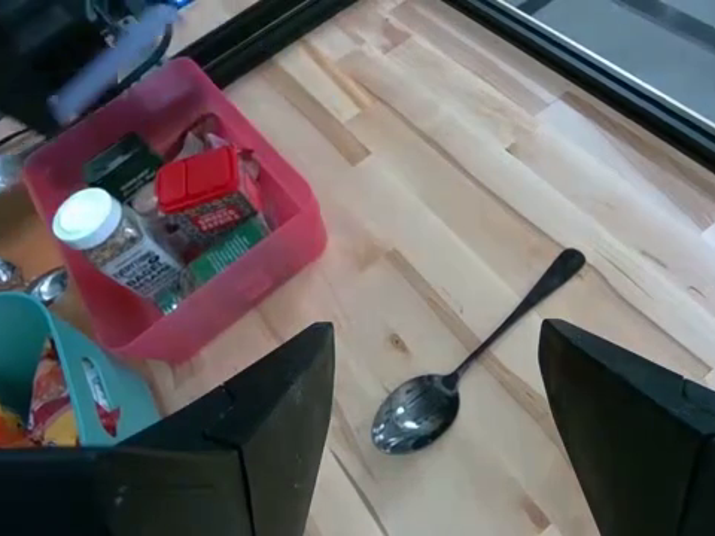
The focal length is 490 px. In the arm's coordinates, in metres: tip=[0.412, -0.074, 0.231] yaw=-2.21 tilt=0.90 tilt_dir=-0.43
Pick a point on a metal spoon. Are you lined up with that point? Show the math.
Metal spoon: pixel (419, 413)
Where the gripper would land if lowered straight down: (510, 473)
Gap right in the image ≈ -0.055 m
Gap up in the image ≈ 0.037 m
Image right, in the arm's axes = (cos(yaw), sin(yaw)) = (cos(-2.21), sin(-2.21)) = (-0.597, -0.803)
Image up, in the arm's axes = (-sin(yaw), cos(yaw)) = (0.803, -0.597)
Move = gap right * image right + gap up * image up = -0.055 * (-0.597, -0.803) + 0.037 * (0.803, -0.597) = (0.063, 0.022) m
New position = tip + move = (0.412, -0.074) + (0.063, 0.022) = (0.475, -0.052) m
Length of the move = sqrt(0.063^2 + 0.022^2) = 0.067 m
Lined up (within 0.02 m)? 0.067 >= 0.02, so no
